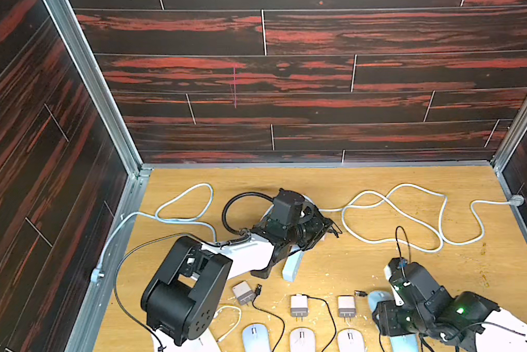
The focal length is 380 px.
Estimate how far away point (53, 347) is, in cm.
86.7
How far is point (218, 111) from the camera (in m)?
1.062
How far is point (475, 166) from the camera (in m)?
1.239
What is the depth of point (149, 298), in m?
0.543
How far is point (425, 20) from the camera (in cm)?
88.7
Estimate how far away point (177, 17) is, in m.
0.887
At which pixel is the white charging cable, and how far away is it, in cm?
(239, 321), 89.7 cm
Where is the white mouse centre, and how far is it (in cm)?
(255, 337), 84.7 cm
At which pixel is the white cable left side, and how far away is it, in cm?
(97, 275), 101.4 cm
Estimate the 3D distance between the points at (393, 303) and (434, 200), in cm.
47.5
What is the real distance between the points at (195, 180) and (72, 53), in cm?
46.0
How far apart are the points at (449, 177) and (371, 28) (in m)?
0.551
